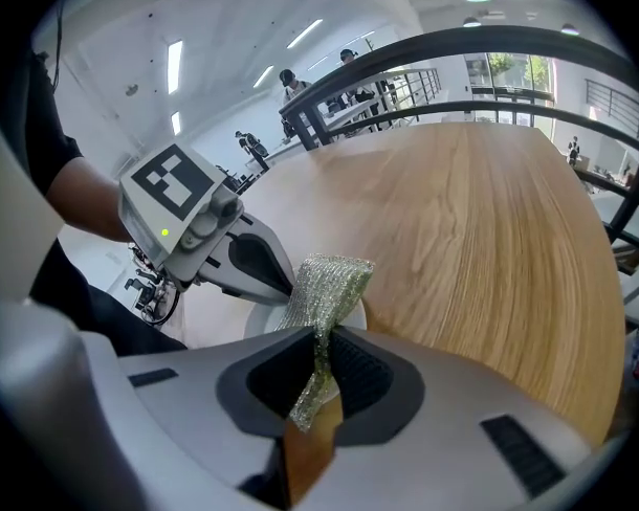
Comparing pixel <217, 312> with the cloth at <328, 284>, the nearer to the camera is the cloth at <328, 284>.
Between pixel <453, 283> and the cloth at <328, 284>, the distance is 4 in.
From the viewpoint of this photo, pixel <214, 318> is 10 in away.
